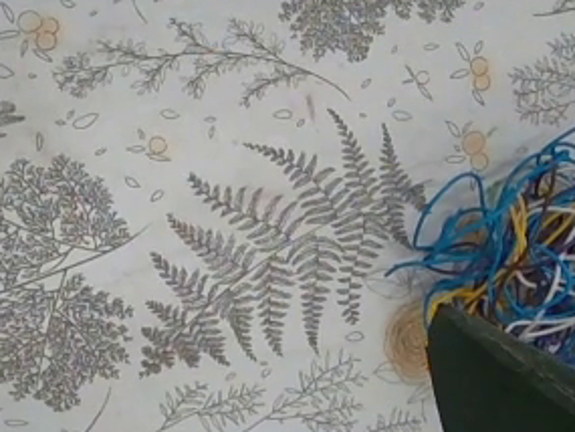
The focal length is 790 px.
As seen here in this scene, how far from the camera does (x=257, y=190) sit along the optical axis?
35.4 cm

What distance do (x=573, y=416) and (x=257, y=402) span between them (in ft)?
0.903

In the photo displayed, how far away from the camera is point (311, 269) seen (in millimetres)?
366

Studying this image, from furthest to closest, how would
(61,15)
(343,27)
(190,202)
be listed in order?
(343,27) > (190,202) > (61,15)

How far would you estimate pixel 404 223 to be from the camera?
38.3 centimetres

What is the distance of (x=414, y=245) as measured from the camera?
1.265ft

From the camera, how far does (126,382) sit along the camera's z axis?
1.103 feet

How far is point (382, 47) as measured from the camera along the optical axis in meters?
0.373

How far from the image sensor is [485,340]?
4.95 inches

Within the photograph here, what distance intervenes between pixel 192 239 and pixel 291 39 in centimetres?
9.9

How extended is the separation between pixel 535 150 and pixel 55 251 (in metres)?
0.240

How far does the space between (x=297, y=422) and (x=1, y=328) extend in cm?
14.2

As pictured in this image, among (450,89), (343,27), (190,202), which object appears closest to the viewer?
(190,202)

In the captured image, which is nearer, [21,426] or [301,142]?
[21,426]

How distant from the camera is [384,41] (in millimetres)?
373

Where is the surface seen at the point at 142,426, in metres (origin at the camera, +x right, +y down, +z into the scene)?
(-0.064, 0.092, 0.340)

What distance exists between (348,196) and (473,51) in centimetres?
9.5

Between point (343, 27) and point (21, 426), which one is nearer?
point (21, 426)

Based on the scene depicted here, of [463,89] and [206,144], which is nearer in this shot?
[206,144]

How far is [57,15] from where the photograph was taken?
1.036 feet

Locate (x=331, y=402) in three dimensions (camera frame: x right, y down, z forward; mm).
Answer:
(20, 88, 375)

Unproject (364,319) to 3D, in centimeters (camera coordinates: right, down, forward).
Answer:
(3.5, 4.9, 37.8)

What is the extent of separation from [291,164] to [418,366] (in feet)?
0.389
